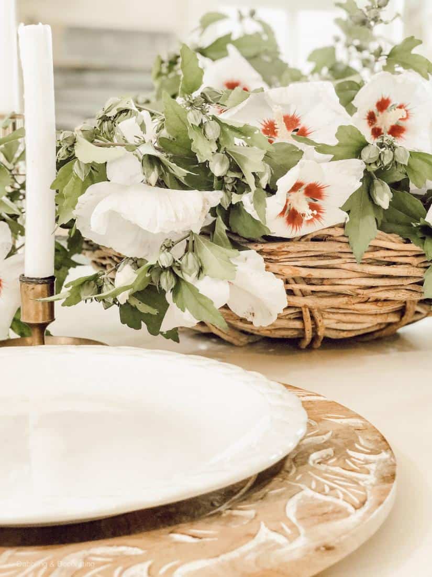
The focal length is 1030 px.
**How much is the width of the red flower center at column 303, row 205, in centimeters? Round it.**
Approx. 4 centimeters.

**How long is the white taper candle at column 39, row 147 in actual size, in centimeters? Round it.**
Approx. 18 centimeters.

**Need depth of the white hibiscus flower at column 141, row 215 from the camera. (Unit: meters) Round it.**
Approx. 0.66 meters.

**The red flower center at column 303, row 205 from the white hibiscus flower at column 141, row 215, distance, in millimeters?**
Approx. 122 millimeters.

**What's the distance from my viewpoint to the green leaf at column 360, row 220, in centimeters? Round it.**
Approx. 73 centimeters.

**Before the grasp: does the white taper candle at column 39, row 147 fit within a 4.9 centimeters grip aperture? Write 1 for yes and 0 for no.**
1

